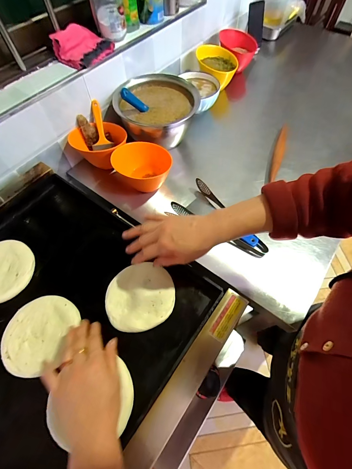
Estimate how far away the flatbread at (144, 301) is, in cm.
42.9
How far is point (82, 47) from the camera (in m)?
0.602
